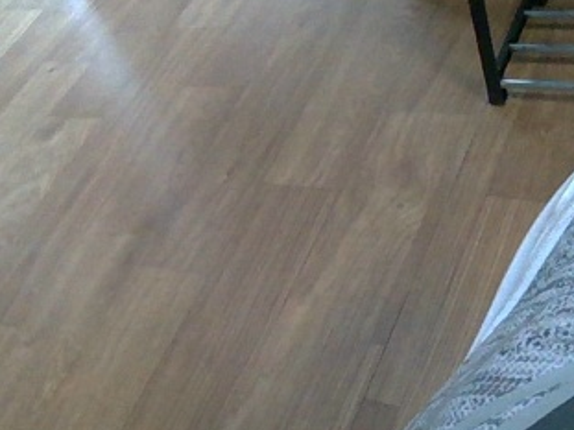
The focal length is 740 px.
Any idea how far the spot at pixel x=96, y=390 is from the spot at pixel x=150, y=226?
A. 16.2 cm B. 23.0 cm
B.
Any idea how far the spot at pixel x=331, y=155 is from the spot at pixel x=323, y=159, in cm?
1.0 cm
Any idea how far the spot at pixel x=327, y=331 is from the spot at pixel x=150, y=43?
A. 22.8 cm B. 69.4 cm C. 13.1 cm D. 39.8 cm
B.
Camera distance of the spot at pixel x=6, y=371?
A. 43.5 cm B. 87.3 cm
B.
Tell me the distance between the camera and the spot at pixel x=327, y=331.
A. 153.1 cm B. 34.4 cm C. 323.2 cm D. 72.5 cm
D.
